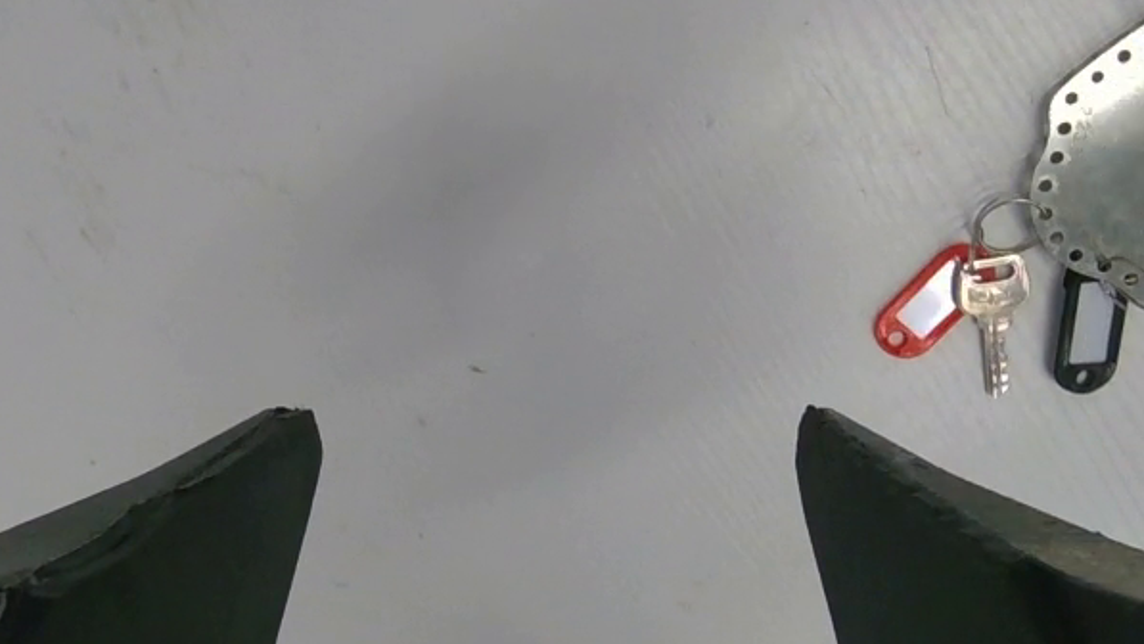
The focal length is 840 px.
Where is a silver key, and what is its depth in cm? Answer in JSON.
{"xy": [993, 280], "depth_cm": 29.2}
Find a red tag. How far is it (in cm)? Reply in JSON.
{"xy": [918, 315], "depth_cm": 30.2}
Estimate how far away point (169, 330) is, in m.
0.38
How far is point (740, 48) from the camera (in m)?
0.29
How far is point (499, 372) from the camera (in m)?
0.35
